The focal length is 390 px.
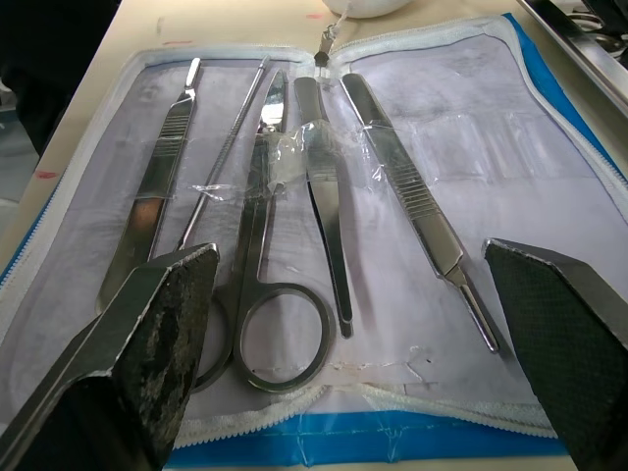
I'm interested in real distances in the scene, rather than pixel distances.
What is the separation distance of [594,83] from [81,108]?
0.652ft

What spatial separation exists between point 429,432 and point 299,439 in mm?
26

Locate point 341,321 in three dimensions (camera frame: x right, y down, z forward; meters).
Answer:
(0.006, 0.021, 0.091)

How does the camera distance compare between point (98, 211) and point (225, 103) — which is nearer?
point (98, 211)

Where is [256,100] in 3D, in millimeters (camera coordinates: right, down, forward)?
(-23, -50, 147)

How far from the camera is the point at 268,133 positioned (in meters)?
0.133

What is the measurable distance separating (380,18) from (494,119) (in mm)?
94

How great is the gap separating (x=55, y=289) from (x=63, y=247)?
0.048 feet

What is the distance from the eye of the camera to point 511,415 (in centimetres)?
7.6

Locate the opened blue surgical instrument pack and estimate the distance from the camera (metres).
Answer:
(412, 436), 0.076 metres

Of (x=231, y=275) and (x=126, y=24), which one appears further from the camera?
(x=126, y=24)

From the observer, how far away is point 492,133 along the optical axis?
12.3cm

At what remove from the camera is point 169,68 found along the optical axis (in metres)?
0.171

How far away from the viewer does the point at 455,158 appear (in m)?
0.118

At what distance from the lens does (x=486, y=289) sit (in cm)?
9.3

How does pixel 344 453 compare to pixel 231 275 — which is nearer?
pixel 344 453

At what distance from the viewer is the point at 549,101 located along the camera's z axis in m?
0.132

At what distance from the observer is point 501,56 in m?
0.147
